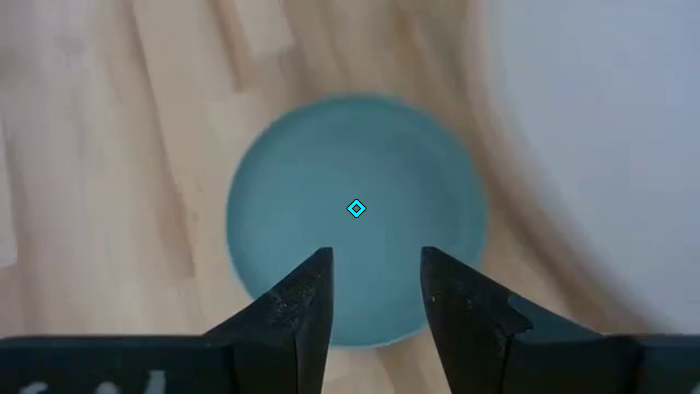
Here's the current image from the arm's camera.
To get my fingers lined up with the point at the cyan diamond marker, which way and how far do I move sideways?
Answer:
Left by 0.004 metres.
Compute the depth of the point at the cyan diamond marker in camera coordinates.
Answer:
0.279 metres.
